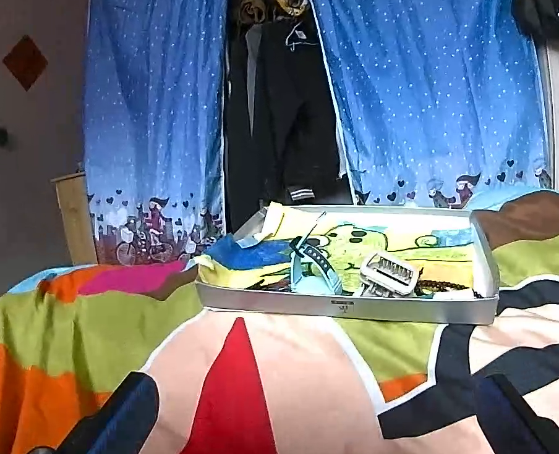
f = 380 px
How far is point <175, 315> from where the picture was taken? Reply in plain English.

That's 47.8 centimeters.

Estimate the distance that separates point <425, 184> and point <170, 267>. Reply in plain English.

They're about 78.2 centimeters apart.

Which is closer to where the photo was taken from, point <333, 315> or point <265, 251>? Reply in plain English.

I'd say point <333, 315>.

How far is point <425, 184> from where the picture was taken? Reply in plain English.

110.4 centimeters from the camera.

Between point <170, 267> and point <498, 209>, what's closest to the camera? Reply in plain English.

Point <498, 209>, it seems.

What's the distance to point <441, 321> from the camera position? Reply in plain English.

About 35.8 centimeters.

